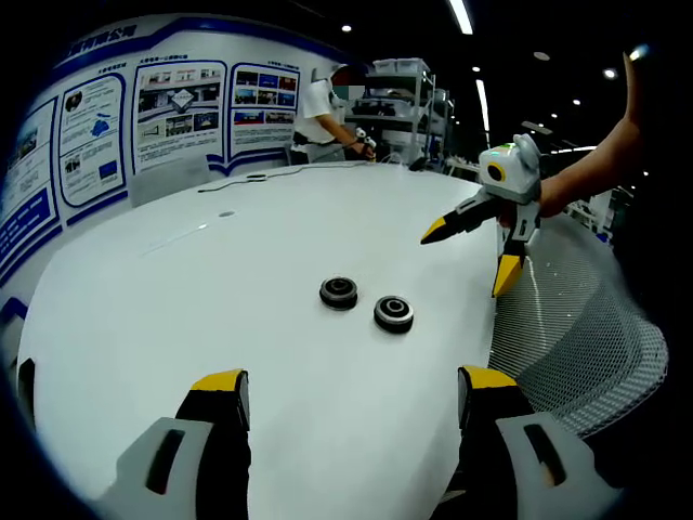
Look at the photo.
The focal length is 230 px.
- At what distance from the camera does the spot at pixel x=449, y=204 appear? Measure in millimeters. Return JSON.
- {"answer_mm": 712}
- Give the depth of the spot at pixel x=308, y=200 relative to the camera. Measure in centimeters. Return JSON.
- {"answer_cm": 61.7}
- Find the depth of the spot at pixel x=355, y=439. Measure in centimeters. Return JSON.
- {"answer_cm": 13.3}
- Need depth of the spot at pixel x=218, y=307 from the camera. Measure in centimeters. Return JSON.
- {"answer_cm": 24.0}
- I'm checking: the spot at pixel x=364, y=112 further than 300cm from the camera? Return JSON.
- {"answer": false}
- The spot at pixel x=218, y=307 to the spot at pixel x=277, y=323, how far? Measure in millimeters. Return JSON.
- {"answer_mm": 83}
